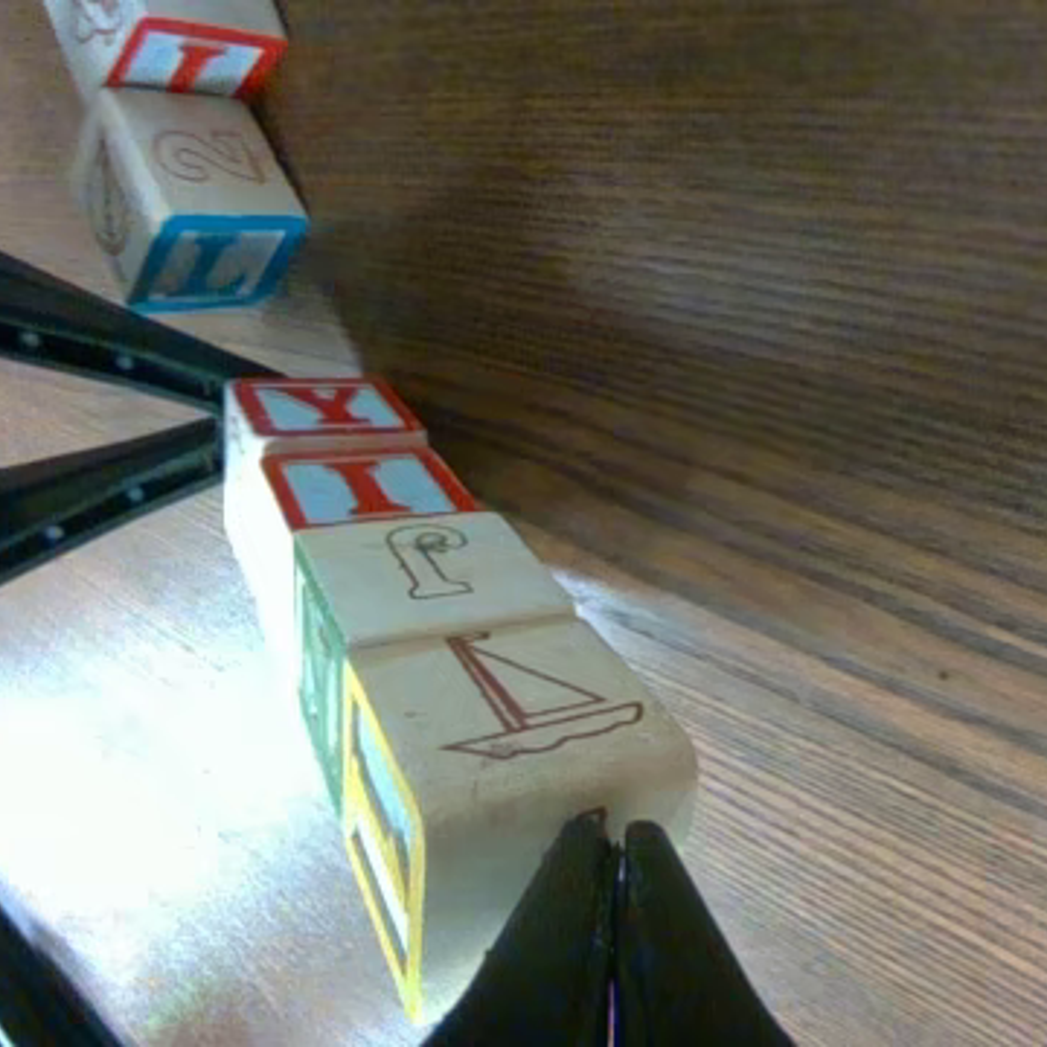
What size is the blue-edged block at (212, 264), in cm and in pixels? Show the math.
Physical size: about 2.9 cm
Edge pixels: (143, 264), (286, 264)
Size in the image = 286 - 143 = 143 px
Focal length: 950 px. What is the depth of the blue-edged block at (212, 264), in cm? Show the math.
Depth = focal length * physical size / size in the image = 950 * 2.9 / 143 = 19.3 cm
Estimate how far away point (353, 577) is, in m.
0.124
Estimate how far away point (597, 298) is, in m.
0.152
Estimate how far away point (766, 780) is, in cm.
15.2
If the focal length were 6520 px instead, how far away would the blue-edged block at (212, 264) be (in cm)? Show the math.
Depth = focal length * physical size / size in the image = 6520 * 2.9 / 143 = 132.2 cm
